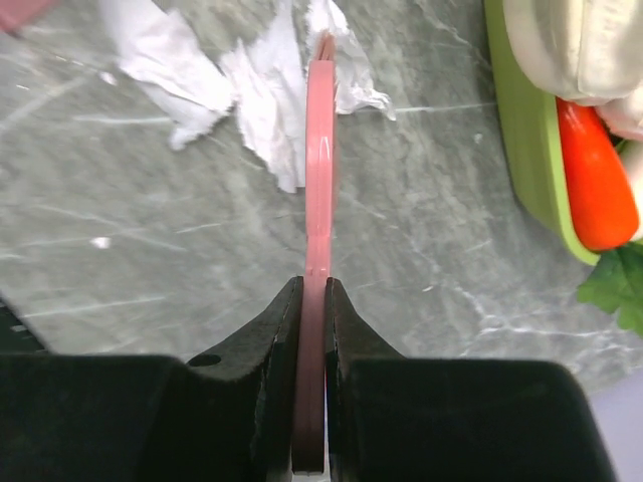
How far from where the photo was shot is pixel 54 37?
228 millimetres

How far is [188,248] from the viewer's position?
0.286 metres

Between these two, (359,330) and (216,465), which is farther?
(359,330)

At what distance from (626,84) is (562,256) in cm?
24.8

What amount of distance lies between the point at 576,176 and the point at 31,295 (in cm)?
37.7

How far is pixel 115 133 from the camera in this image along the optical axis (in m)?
0.251

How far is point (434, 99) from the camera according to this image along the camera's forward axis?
30.4 centimetres

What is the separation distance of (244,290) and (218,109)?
0.135 m

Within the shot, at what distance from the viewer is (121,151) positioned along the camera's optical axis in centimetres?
25.5

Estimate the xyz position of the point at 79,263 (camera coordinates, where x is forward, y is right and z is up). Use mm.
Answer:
(269, -171, -17)

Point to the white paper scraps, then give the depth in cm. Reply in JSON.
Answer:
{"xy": [252, 84], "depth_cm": 26.5}

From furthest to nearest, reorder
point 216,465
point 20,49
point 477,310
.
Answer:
point 477,310
point 20,49
point 216,465

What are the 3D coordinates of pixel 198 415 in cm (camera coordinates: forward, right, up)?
(3.3, -1.1, -1.5)

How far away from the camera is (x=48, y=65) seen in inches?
9.09

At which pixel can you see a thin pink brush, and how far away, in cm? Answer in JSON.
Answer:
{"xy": [319, 151], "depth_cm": 14.0}

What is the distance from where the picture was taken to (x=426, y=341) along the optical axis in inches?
14.78

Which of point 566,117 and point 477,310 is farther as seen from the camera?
point 477,310

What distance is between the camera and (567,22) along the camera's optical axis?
0.559ft

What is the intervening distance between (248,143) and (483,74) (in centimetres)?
19.2
